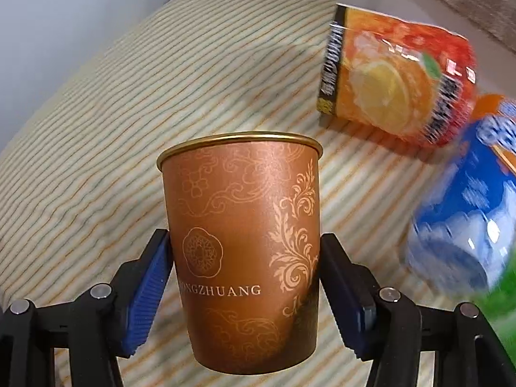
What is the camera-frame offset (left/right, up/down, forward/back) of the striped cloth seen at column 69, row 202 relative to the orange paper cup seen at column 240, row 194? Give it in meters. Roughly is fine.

0.13 m to the left / 0.02 m down / 0.10 m forward.

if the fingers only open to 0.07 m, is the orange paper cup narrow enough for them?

Yes.

